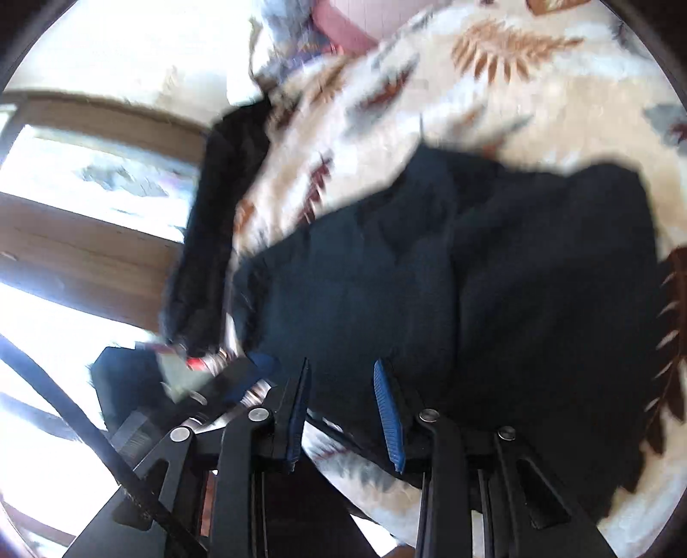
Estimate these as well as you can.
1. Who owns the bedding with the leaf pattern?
The photo doesn't show who owns it, so I can't tell.
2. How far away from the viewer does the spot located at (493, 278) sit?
~129 millimetres
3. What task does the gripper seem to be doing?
Handling or folding a dark garment
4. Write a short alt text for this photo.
Gripper jaws over dark fabric on leaf-print bedding
